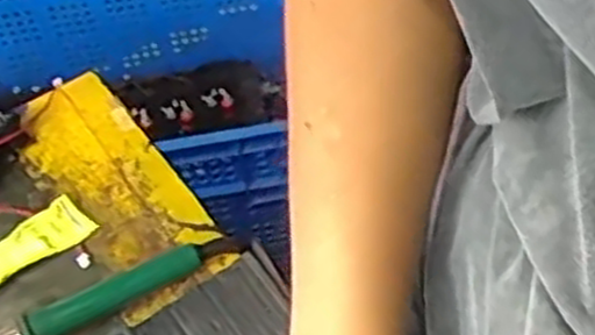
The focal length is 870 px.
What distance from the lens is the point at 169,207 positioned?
685mm

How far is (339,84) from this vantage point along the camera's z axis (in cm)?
37.6

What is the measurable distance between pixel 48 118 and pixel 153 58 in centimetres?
52.6

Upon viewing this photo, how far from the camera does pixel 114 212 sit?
2.255 feet

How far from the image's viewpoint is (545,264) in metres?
0.311

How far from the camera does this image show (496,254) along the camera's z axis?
35.6 cm

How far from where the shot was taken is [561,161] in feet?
1.078

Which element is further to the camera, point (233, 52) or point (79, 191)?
point (233, 52)

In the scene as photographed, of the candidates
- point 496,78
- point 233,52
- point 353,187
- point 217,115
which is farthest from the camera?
point 233,52

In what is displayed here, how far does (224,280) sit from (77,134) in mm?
195

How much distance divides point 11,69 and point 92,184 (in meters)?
0.610

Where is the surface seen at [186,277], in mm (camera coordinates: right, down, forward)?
(-77, 77, 636)

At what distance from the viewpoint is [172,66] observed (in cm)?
127.0

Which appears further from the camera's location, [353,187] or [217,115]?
[217,115]

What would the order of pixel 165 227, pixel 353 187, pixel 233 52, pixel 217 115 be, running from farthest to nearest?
1. pixel 233 52
2. pixel 217 115
3. pixel 165 227
4. pixel 353 187

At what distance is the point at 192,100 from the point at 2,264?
494mm

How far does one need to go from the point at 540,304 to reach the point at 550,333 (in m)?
0.011

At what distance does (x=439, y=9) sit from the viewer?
37.6cm

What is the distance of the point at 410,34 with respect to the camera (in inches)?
14.74

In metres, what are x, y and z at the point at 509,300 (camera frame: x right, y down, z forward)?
(0.085, 0.053, 0.346)

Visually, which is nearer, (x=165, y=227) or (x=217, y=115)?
(x=165, y=227)

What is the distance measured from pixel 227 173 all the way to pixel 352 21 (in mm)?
589

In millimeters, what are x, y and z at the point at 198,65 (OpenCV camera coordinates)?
(-139, -145, 1257)
